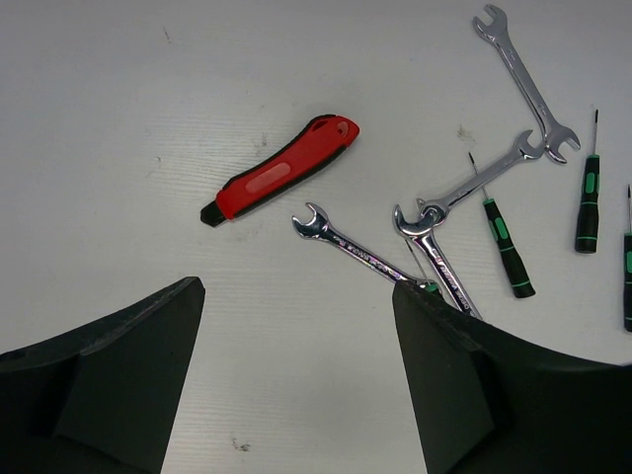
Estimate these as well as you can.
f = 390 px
How much is the distance from the surface at (514, 316) to the red-handled cutter located at (287, 171)? Measure in centimetres. about 25.5 cm
How much larger is the depth of the surface at (609, 118) than that of the red-handled cutter located at (287, 171)? Measure in centimetres. about 5.0 cm
What is the distance between the camera and the surface at (552, 335)? Measure in centimetres. about 36.9 cm
Work out how far the surface at (552, 335) is from the surface at (559, 166). Measure in centimetres. about 16.6 cm
Next, the distance between the surface at (524, 163) and the surface at (609, 118). Measure in centimetres. about 10.4 cm
Determine the distance from the surface at (223, 368) to the surface at (397, 392). Measure in centimetres. about 15.9 cm
Estimate the distance between the camera and the surface at (397, 392). Measure in centimetres. about 35.3 cm
Tell me the distance between the camera and the surface at (514, 316). Measure in centimetres. about 36.7 cm
